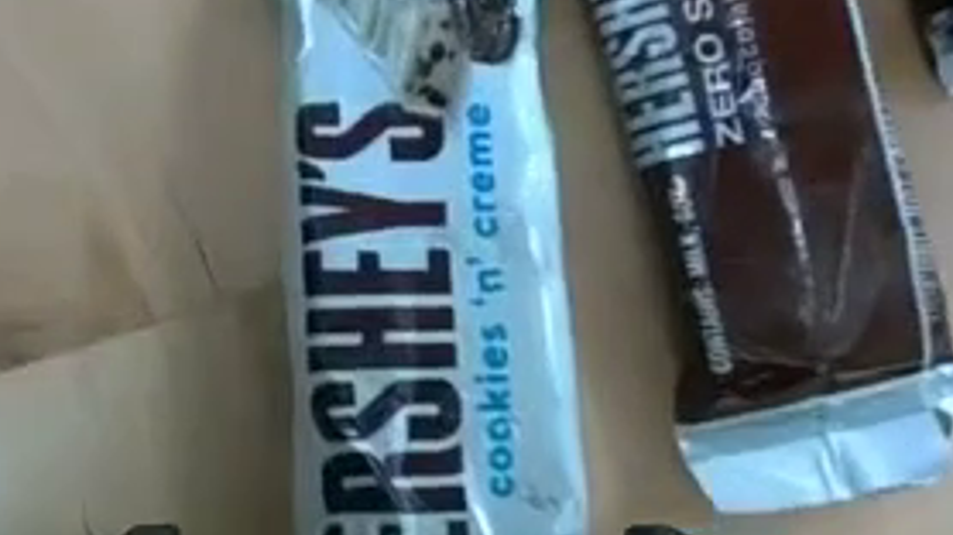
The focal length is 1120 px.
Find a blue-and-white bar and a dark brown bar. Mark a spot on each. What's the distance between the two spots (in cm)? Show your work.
Blue-and-white bar: pixel (419, 334), depth ≈ 10.0 cm
Dark brown bar: pixel (745, 166), depth ≈ 10.7 cm
Difference across the image ≈ 3.6 cm
Depth difference = 10.7 - 10.0 = 0.7 cm
Distance = sqrt(difference across the image^2 + depth difference^2) = sqrt(3.6^2 + 0.7^2) = 3.7 cm
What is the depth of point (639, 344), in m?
0.114
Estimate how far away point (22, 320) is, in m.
0.107
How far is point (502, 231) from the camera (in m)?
0.101
